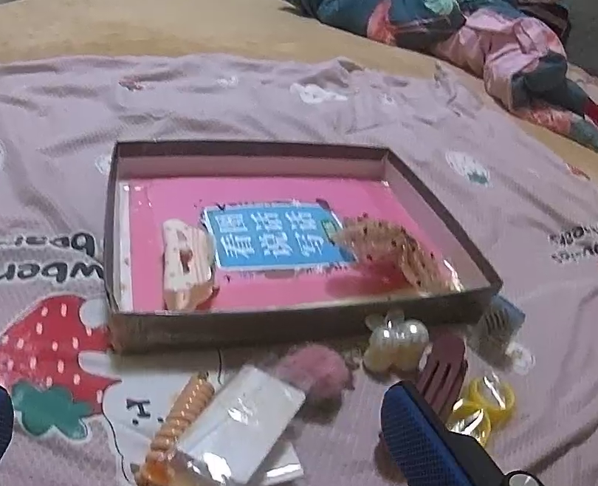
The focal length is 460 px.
Operator: Distance, the point at 55,429 to the point at 377,102 (cm)? A rough figure will do. Answer in JSON.
Robot: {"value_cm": 66}
Operator: How far are the point at 179,229 and the point at 201,259 from each other (cm)? A rough figure will do. Answer in JSON.
Robot: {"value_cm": 4}
Operator: Find which of the point at 458,26 and the point at 179,229 lies farther from the camera. Answer in JSON.
Robot: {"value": "point at 458,26"}
Operator: Guess how far the point at 368,337 is from the lens. In cm, please. A rough figure will do. Answer in JSON.
Robot: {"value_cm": 32}
Operator: What is the distance between the camera and the point at 201,259 (cm)? A rough figure will do. Answer in JSON.
Robot: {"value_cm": 31}
